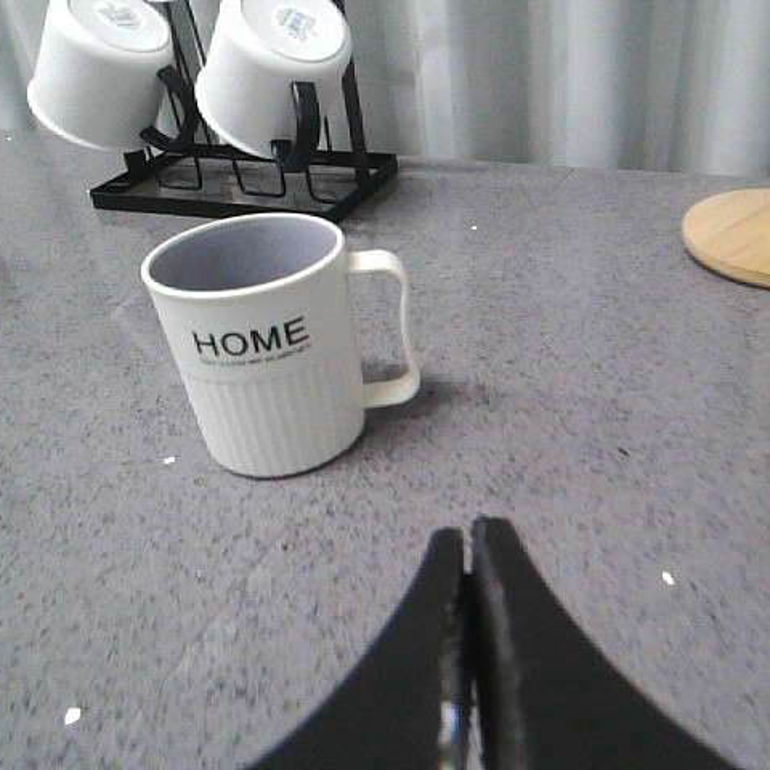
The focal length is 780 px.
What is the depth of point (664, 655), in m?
0.256
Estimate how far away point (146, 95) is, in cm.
59.4
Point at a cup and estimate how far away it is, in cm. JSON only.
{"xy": [291, 313], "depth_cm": 29.9}
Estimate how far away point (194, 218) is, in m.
0.619
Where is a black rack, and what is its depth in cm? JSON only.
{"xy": [204, 180], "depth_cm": 67.3}
